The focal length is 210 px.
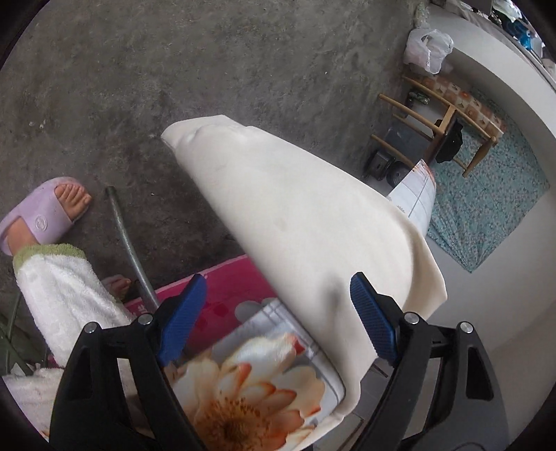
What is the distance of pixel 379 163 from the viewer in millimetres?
1516

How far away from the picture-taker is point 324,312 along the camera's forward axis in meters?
0.114

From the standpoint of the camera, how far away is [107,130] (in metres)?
0.247

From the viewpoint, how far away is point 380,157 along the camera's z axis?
1.477 m

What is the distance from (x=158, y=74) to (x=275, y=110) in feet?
1.068

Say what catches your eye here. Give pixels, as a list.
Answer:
- sleeve (278,208)

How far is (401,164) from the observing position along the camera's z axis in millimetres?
1472

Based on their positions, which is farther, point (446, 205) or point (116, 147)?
point (446, 205)

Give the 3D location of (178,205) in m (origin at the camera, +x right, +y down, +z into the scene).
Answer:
(-0.256, -0.043, 0.502)

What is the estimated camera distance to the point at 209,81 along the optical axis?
12.85 inches

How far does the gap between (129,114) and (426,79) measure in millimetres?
1549

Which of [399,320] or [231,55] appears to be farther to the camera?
[231,55]

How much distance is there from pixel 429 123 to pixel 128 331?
48.60 inches

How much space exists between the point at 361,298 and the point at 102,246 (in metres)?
0.549

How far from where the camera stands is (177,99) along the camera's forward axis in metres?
0.312

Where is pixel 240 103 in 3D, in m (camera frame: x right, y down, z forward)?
(-0.086, -0.266, 0.419)

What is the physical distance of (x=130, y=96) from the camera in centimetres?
24.0

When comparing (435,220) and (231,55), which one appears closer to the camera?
(231,55)
